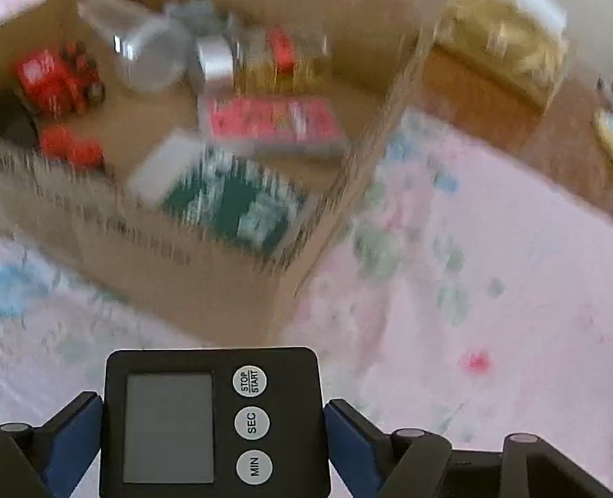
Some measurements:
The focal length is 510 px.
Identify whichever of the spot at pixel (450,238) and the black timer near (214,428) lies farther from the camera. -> I'd go with the spot at pixel (450,238).
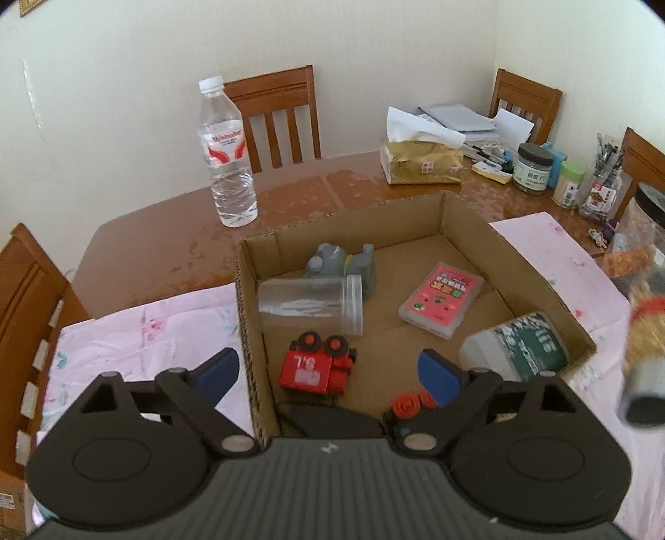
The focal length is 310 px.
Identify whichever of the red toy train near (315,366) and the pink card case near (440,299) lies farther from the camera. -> I'd go with the pink card case.
